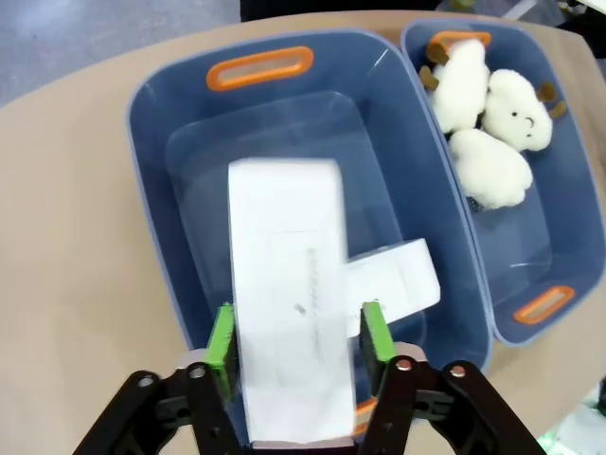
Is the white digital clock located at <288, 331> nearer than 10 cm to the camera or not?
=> Nope
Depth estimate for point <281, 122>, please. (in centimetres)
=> Around 29.3 cm.
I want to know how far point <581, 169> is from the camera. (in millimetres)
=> Looks like 271 mm.
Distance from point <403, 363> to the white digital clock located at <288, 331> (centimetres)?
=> 4.8 cm or so.
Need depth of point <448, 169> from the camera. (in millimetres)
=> 224 mm from the camera.
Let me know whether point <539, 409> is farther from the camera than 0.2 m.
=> Yep
